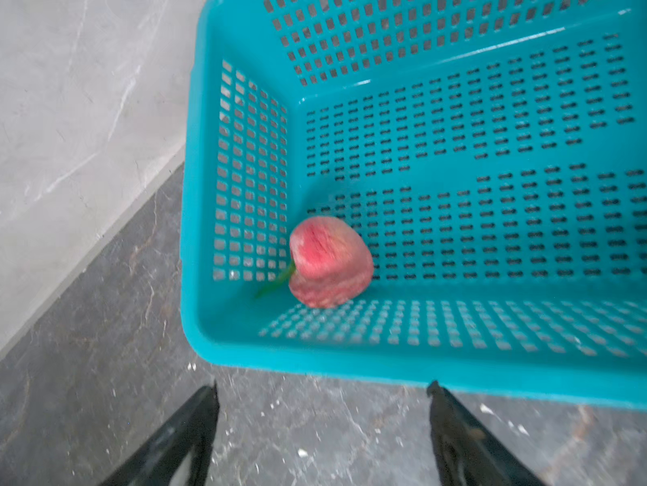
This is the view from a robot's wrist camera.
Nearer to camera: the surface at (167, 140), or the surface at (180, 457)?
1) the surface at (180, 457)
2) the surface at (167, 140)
1
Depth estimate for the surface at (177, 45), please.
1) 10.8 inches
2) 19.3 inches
1
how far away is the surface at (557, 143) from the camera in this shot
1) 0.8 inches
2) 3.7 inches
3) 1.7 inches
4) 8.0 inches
4
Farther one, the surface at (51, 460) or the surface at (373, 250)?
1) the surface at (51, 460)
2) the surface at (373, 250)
1
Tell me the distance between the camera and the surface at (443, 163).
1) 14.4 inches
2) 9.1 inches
2
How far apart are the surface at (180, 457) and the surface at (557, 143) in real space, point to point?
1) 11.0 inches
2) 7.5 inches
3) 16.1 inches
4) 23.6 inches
1
